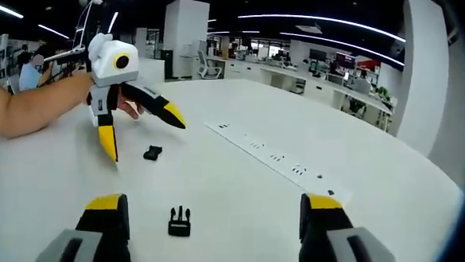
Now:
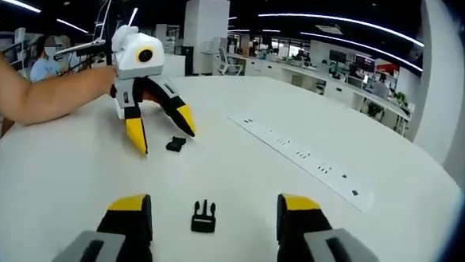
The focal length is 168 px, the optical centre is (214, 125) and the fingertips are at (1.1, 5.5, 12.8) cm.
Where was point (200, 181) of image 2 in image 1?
[176, 187]
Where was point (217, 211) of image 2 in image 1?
[192, 216]
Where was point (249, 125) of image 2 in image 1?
[224, 130]
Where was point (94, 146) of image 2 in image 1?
[73, 157]
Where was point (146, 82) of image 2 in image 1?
[124, 87]
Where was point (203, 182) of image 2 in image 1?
[179, 189]
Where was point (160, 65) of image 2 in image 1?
[136, 71]
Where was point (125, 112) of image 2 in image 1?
[98, 120]
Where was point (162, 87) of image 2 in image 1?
[143, 90]
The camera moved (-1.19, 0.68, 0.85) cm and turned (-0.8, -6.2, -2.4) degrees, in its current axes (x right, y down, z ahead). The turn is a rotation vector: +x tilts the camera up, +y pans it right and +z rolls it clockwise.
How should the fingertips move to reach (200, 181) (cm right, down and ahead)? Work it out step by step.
Match in image 1: (176, 187)
Lens distortion: small
With the camera's turn undone = (176, 187) rotated by (0.8, 6.2, 2.4) degrees = (192, 182)
Disparity in x = 192 - 200 = -8 px, too small to triangulate
Estimated depth ≈ 17.3 cm
Right of the camera ≈ -1.4 cm
Down from the camera ≈ 6.0 cm
Offset = (right, down, depth) - fingertips = (-1.4, 6.0, 17.3) - (1.1, 5.5, 12.8) = (-2.5, 0.5, 4.5) cm
Between the fingers? no
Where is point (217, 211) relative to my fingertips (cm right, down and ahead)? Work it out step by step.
Match in image 1: (192, 216)
Lens distortion: too large to triangulate
Estimated depth ≈ 13.8 cm
Right of the camera ≈ 0.3 cm
Down from the camera ≈ 7.9 cm
Offset = (right, down, depth) - fingertips = (0.3, 7.9, 13.8) - (1.1, 5.5, 12.8) = (-0.8, 2.4, 1.0) cm
Between the fingers? no
